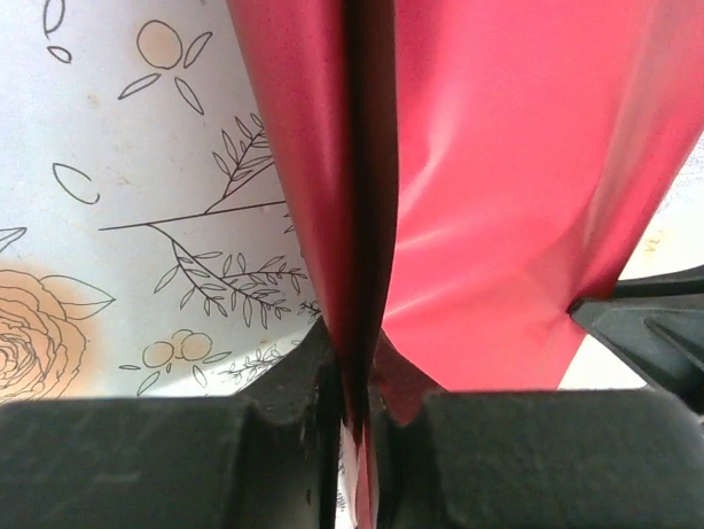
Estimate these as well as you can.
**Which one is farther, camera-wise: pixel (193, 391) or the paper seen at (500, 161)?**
paper seen at (500, 161)

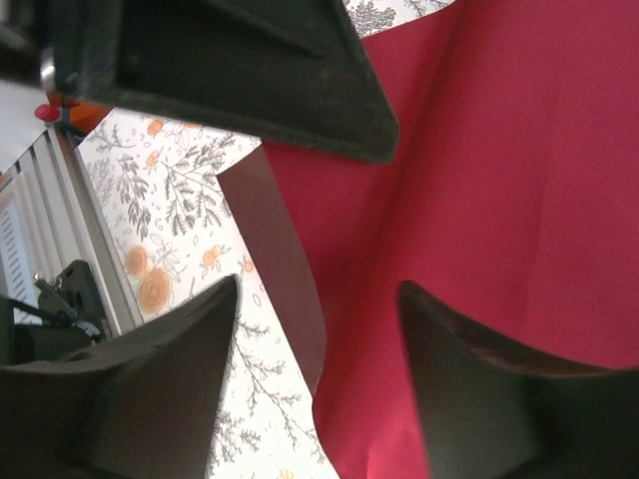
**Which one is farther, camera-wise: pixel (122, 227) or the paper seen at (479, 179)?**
pixel (122, 227)

